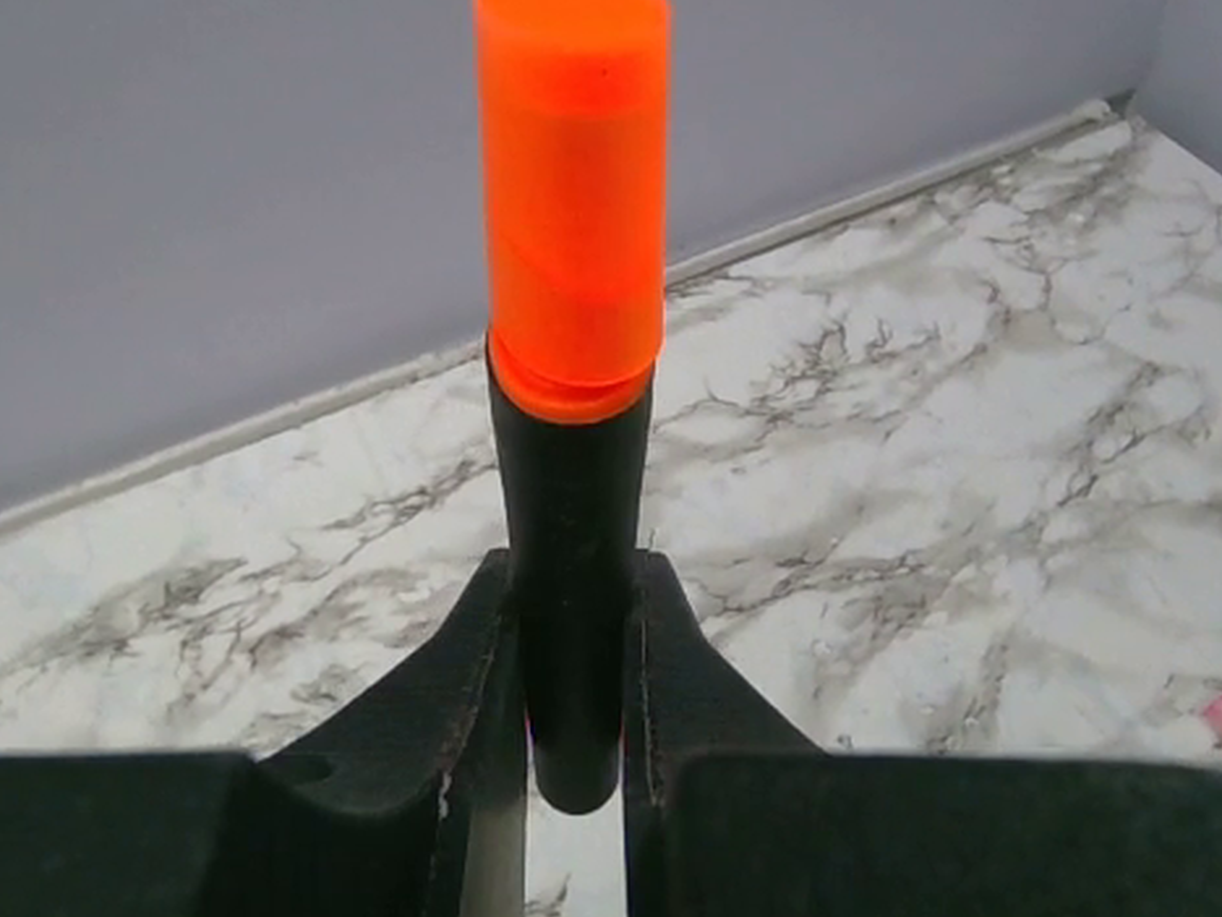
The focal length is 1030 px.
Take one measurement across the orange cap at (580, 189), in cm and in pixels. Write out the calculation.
Actual size ~ 1.5 cm
Endpoints: (486, 189), (664, 189)
Size in pixels = 664 - 486 = 178 px
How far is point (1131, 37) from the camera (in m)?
0.726
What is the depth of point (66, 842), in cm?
3.4
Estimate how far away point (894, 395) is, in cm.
56.9
